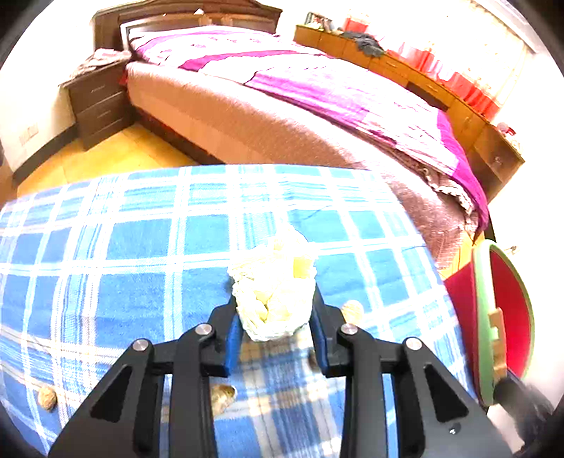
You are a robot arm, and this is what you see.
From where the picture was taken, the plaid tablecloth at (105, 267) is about 125 mm away.
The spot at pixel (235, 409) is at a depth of 97 mm.
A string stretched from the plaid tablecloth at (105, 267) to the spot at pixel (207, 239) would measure 89 mm.
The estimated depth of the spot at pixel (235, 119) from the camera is 649 mm.
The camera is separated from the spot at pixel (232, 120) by 659 mm.
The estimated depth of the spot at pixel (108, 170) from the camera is 866 mm.
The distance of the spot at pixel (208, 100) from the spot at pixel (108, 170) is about 717 mm.
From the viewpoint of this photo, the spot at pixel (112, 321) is 106 mm away.
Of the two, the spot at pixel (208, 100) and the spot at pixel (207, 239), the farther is the spot at pixel (208, 100).
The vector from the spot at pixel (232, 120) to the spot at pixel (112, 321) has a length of 711 mm.
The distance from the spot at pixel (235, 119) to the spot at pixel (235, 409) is 747 mm.
